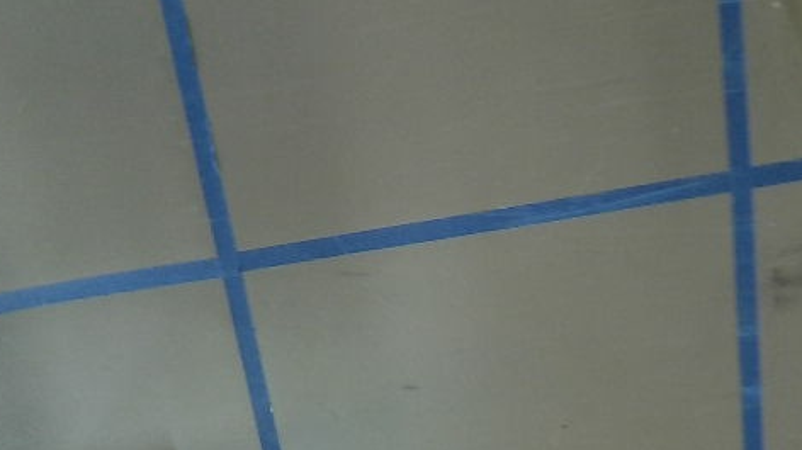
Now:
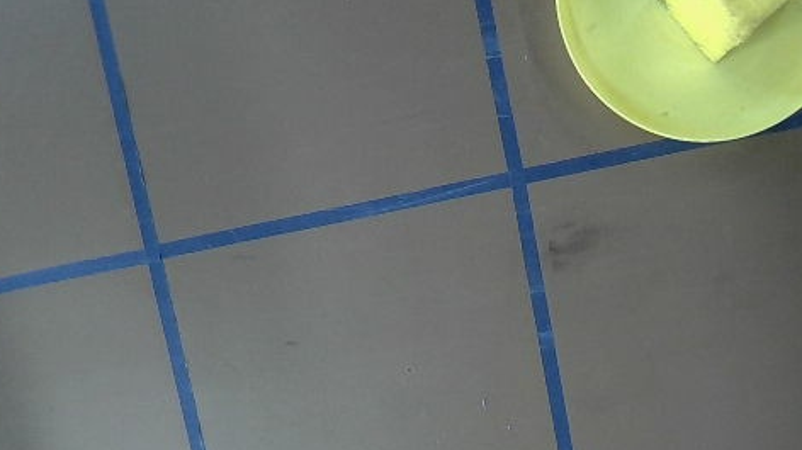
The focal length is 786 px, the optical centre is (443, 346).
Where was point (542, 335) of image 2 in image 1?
[747, 390]
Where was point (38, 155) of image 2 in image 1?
[66, 122]
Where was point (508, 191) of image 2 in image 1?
[726, 197]
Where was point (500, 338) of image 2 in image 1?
[691, 393]
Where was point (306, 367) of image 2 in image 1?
[430, 418]
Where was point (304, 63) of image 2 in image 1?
[449, 2]
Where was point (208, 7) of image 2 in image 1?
out of view
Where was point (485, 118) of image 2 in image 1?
[704, 92]
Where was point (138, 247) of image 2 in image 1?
[209, 255]
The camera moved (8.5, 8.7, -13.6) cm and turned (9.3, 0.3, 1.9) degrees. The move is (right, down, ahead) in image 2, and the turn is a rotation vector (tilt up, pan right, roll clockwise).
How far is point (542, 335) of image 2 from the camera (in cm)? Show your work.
In image 1: (747, 390)
Lens distortion: small
Corrected for the turn = (747, 390) rotated by (-9.3, -0.3, -1.9) degrees = (752, 510)
Shift in x = 752 - 542 = 210 px
Pixels from centre = 752 - 443 = 309 px
Depth = (focal length * move right - pixels from centre * move ahead) / shift = (786 * 8.5 - 309 * (-13.6)) / 210 = (6681 - (-4202.4)) / 210 = 10883.4 / 210 = 51.8 cm
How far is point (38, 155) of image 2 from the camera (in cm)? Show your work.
In image 1: (66, 122)
Lens distortion: small
Corrected for the turn = (66, 122) rotated by (-9.3, -0.3, -1.9) degrees = (68, 267)
Shift in y = 267 - 155 = 112 px
Pixels from centre = 267 - 346 = -79 px
Depth = (focal length * move down - pixels from centre * move ahead) / shift = (786 * 8.7 - (-79) * (-13.6)) / 112 = (6838.2 - 1074.4) / 112 = 5763.8 / 112 = 51.5 cm
